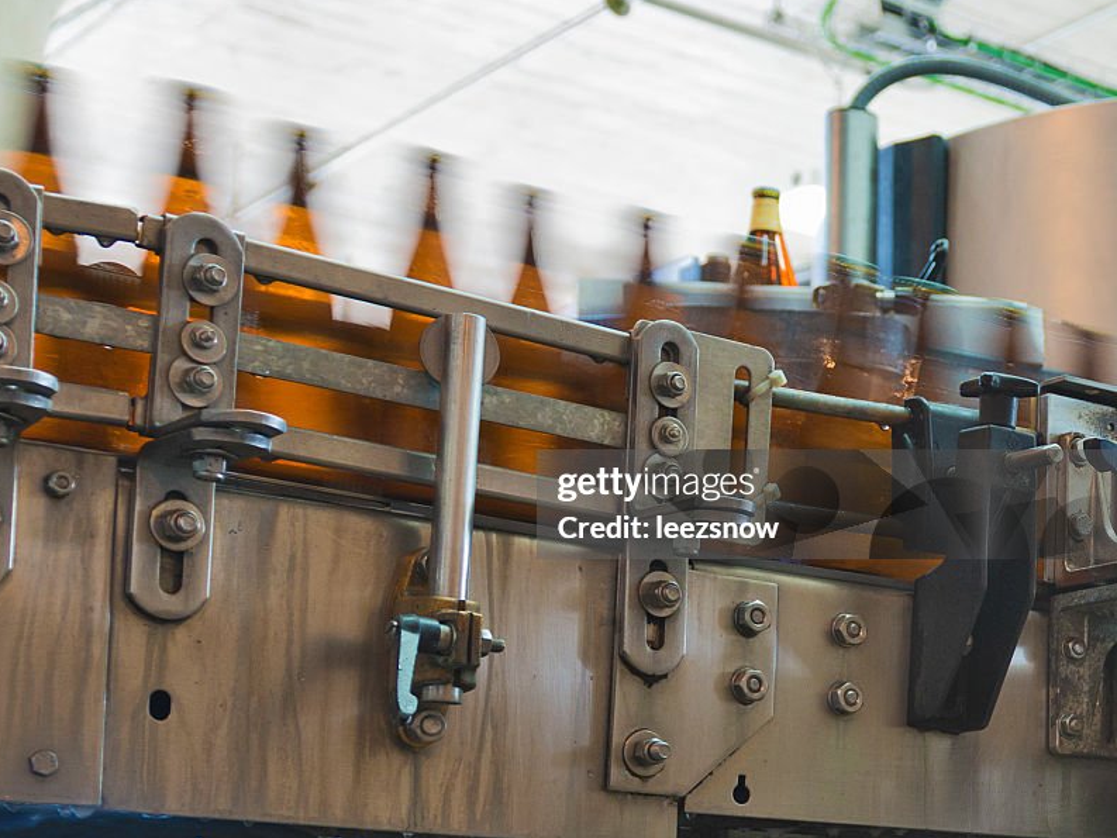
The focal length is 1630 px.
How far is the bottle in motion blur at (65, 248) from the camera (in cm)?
81.2
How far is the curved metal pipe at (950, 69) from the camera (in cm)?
160.3
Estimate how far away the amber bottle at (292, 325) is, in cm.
86.4
